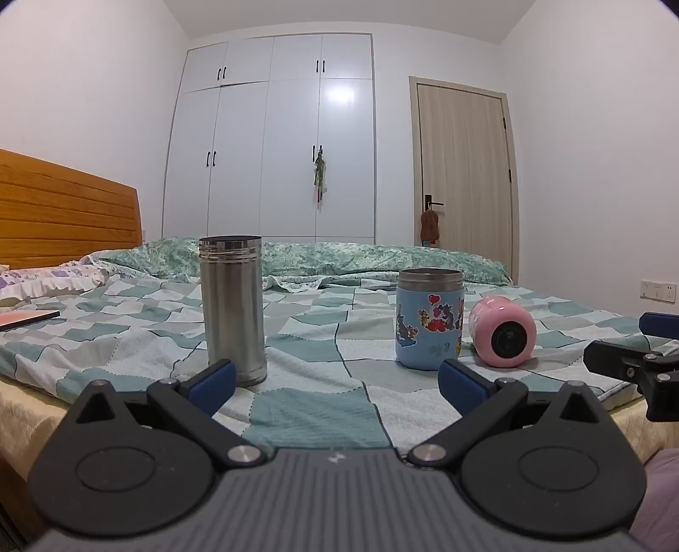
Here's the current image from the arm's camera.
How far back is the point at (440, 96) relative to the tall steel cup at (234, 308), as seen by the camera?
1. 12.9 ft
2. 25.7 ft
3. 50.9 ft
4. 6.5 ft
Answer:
4
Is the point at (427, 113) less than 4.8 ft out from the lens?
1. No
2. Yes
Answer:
1
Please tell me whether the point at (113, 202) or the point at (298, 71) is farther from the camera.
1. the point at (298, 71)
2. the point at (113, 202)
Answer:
1
